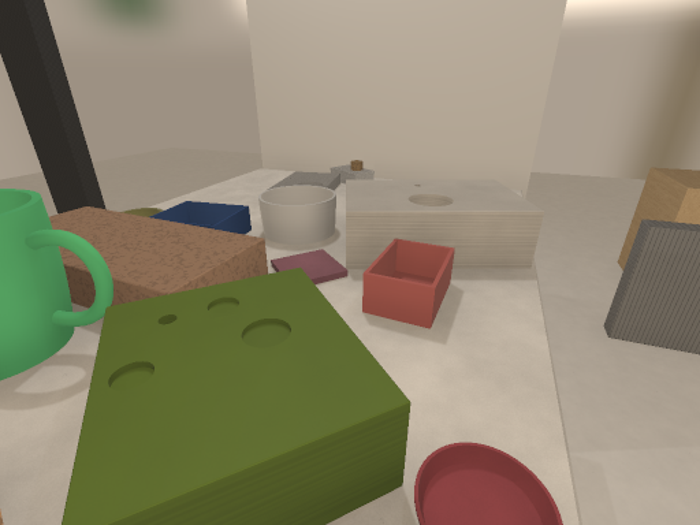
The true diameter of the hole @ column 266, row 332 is 1.0 inches.
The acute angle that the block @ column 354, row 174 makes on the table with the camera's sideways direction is 51°.
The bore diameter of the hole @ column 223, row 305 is 0.7 inches.
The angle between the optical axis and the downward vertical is 64°.
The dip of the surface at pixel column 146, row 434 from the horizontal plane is 0°.
